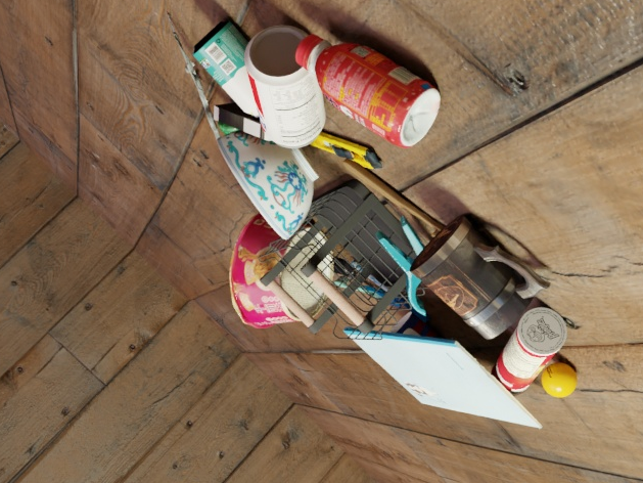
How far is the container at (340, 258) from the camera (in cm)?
120.3
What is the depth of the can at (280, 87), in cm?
95.1
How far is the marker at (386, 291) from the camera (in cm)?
134.7
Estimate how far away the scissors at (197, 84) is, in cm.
117.1
